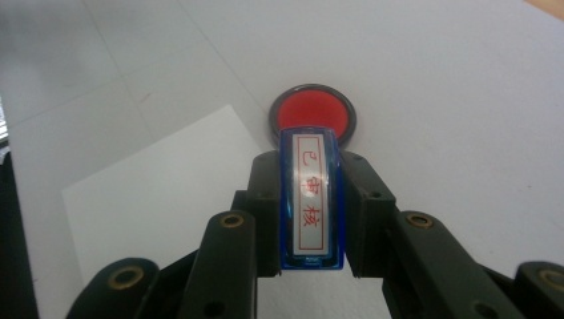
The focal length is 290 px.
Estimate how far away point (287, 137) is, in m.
0.107
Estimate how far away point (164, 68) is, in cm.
28.2
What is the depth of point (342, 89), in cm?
25.7
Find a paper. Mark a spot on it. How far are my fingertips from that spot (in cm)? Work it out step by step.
Where the fingertips would meet: pixel (304, 175), depth ≈ 11.2 cm
Paper: pixel (141, 208), depth ≈ 21.2 cm
Ahead = object depth − fingertip depth = 21.2 − 11.2 = 10.0 cm
Right of the fingertips ≈ -11.2 cm
Down from the fingertips ≈ 3.0 cm
Straight-line distance = √(ahead² + right² + down²) = √(10.0² + (-11.2)² + 3.0²) = 15.3 cm
